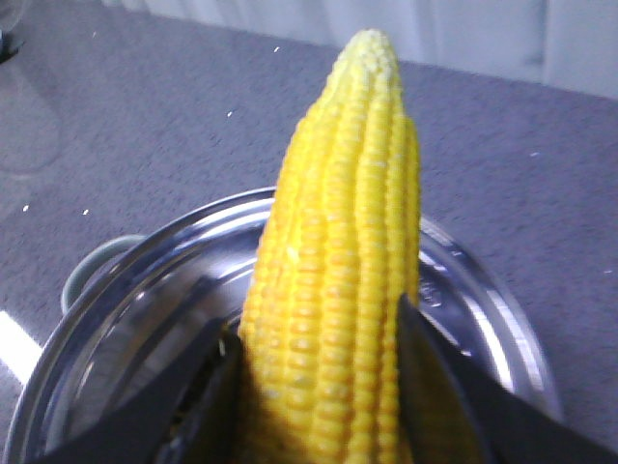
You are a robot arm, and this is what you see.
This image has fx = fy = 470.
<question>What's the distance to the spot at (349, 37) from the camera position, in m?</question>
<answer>~0.616 meters</answer>
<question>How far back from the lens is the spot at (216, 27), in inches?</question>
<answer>~29.9 inches</answer>
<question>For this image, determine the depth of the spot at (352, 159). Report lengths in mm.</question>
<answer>~115 millimeters</answer>
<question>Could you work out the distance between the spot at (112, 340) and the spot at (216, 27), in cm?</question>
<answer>~62.2 centimeters</answer>
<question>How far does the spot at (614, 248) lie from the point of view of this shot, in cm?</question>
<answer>~35.7 centimeters</answer>
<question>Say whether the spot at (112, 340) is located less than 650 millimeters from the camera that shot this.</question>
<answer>yep</answer>
